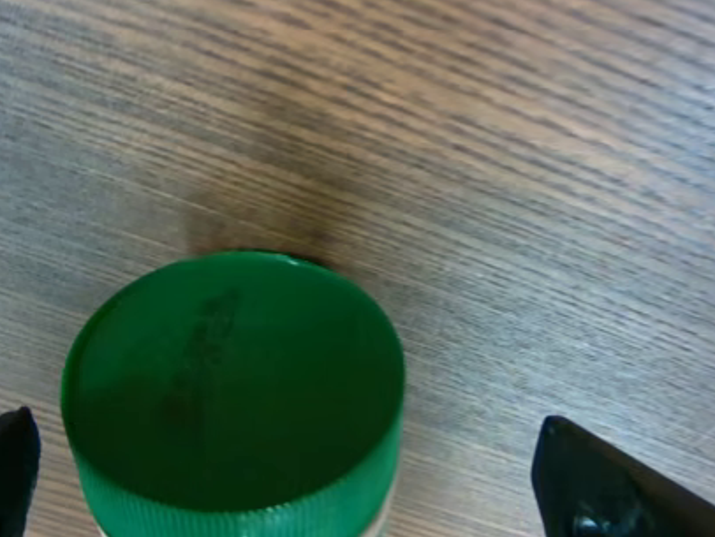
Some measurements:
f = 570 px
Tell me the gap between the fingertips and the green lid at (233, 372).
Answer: around 0.015 m
